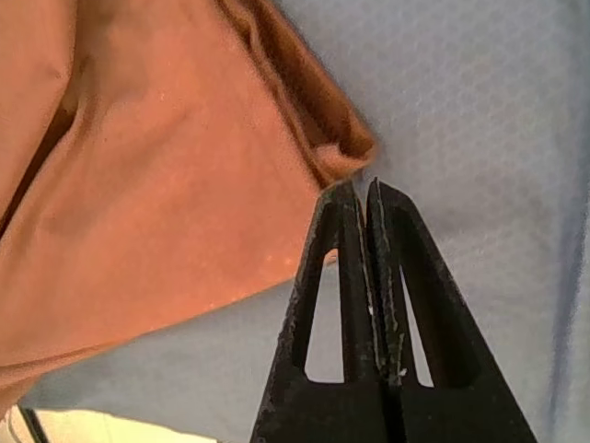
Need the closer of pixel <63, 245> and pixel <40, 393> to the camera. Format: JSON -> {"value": "pixel <63, 245>"}
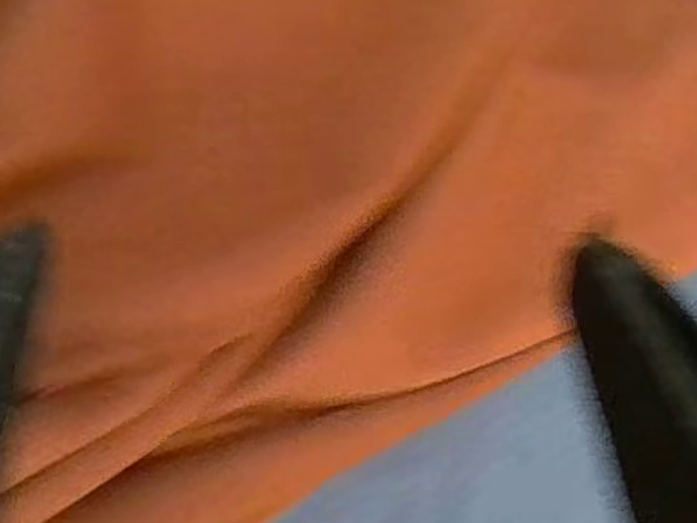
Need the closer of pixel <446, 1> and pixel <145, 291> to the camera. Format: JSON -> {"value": "pixel <145, 291>"}
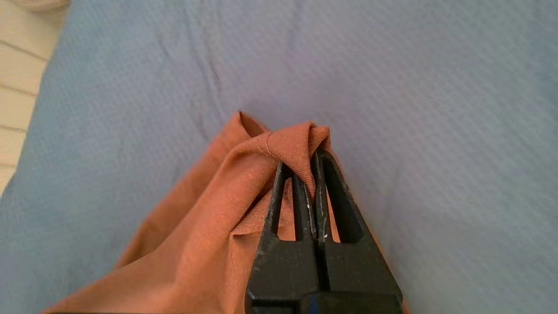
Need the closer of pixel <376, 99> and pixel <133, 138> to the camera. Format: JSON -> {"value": "pixel <376, 99>"}
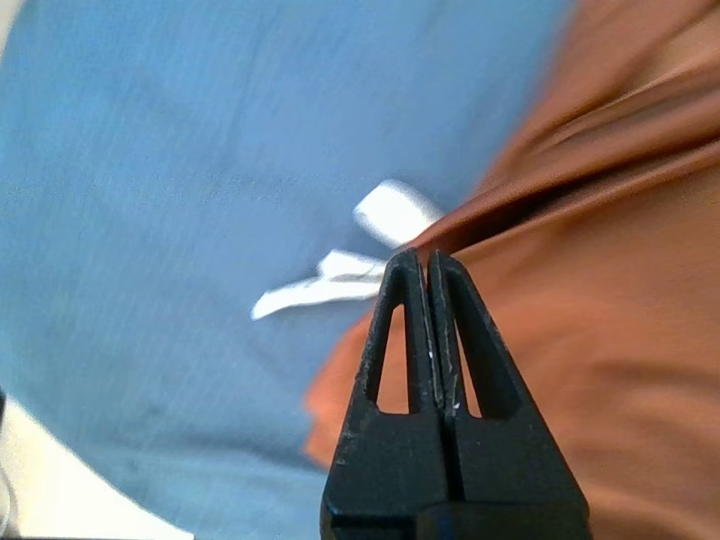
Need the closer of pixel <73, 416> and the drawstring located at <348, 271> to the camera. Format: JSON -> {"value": "drawstring located at <348, 271>"}
